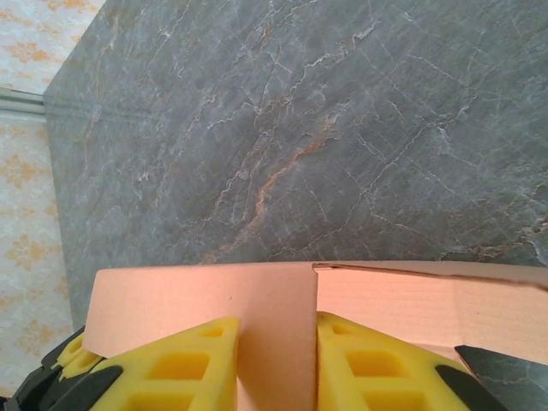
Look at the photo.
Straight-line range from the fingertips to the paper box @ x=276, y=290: 1.6 centimeters.
